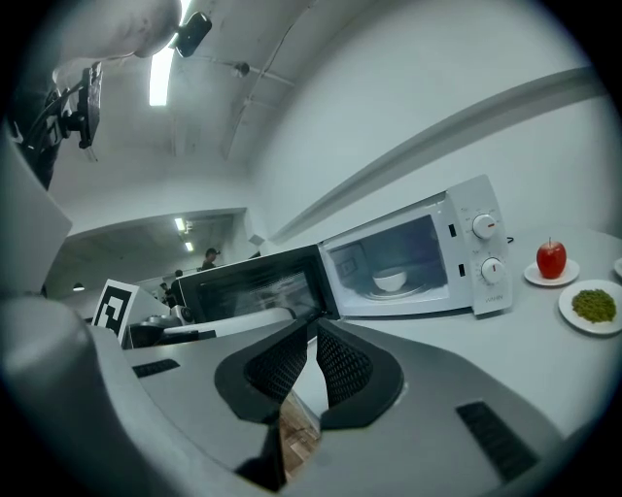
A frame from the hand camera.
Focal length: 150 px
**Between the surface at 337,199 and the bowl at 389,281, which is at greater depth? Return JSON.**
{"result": "surface at 337,199"}

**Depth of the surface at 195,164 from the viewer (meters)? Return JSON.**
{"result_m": 1.88}

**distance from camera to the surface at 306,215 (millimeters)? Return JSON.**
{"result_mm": 1712}

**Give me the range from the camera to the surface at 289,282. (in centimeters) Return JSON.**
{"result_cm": 36}

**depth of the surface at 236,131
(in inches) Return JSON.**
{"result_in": 71}

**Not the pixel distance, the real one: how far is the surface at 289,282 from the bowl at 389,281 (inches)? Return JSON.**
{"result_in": 10}

